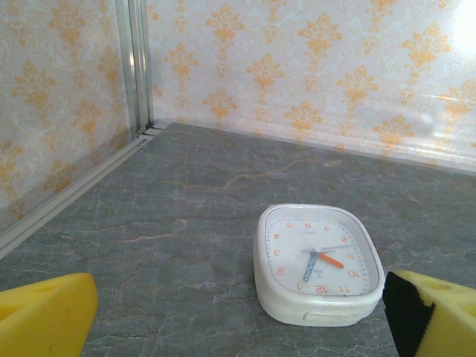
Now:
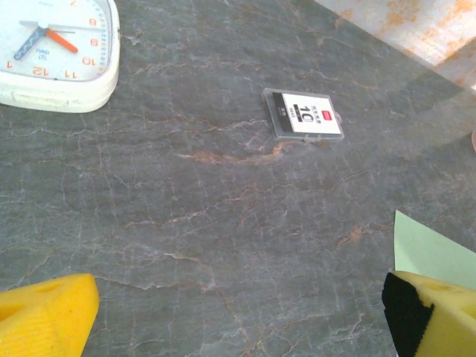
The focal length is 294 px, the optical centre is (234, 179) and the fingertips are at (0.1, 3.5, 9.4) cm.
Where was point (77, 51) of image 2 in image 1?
[343, 267]
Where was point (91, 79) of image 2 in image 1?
[361, 290]
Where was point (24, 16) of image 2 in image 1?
[301, 245]
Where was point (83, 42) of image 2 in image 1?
[343, 257]
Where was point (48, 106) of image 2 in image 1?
[327, 322]
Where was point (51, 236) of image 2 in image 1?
out of view
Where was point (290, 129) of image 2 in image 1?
out of view
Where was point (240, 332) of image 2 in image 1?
out of view
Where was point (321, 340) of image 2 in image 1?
out of view
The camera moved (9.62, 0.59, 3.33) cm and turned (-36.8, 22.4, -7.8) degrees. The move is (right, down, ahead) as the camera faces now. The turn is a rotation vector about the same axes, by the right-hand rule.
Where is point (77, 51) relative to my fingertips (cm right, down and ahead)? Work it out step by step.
Match in image 1: (343, 267)
Lens distortion: small
Corrected for the turn = (343, 267) rotated by (36.8, -22.4, 7.8) degrees = (221, 75)
Disparity in x = 221 - 77 = 144 px
Pixels from centre = 221 - 234 = -13 px
Depth = (focal length · move right - pixels from centre · move ahead) / disparity = (294 · 9.62 - (-13) · 3.33) / 144 = (2828.28 - (-43.29)) / 144 = 2871.57 / 144 = 19.9 cm
Right of the camera ≈ -10.8 cm
Down from the camera ≈ -8.8 cm
Offset = (right, down, depth) - fingertips = (-10.8, -8.8, 19.9) - (0.1, 3.5, 9.4) = (-10.9, -12.3, 10.5) cm
If I closed now, would that point be between the fingertips? no
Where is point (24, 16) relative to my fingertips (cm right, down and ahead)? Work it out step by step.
Match in image 1: (301, 245)
Lens distortion: small
Corrected for the turn = (301, 245) rotated by (36.8, -22.4, 7.8) degrees = (185, 46)
Disparity in x = 185 - 24 = 161 px
Pixels from centre = 185 - 234 = -49 px
Depth = (focal length · move right - pixels from centre · move ahead) / disparity = (294 · 9.62 - (-49) · 3.33) / 161 = (2828.28 - (-163.17)) / 161 = 2991.45 / 161 = 18.6 cm
Right of the camera = (x - centre x) · depth / focal length = (24 - 234) · 18.6 / 294 = -13.3 cm
Down from the camera = (y - centre y) · depth / focal length = (16 - 179) · 18.6 / 294 = -10.3 cm
Offset = (right, down, depth) - fingertips = (-13.3, -10.3, 18.6) - (0.1, 3.5, 9.4) = (-13.4, -13.8, 9.2) cm
If I closed now, would that point be between the fingertips? no
